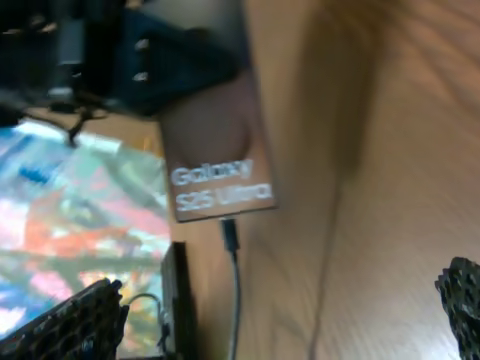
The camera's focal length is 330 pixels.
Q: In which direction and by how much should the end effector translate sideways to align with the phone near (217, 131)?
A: I'd say 1.4 in to the left.
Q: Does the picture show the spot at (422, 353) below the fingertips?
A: Yes.
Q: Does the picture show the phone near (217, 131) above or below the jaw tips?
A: The phone near (217, 131) appears above the jaw tips in the picture.
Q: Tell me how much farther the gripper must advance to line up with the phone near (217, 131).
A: 5.8 in ahead.
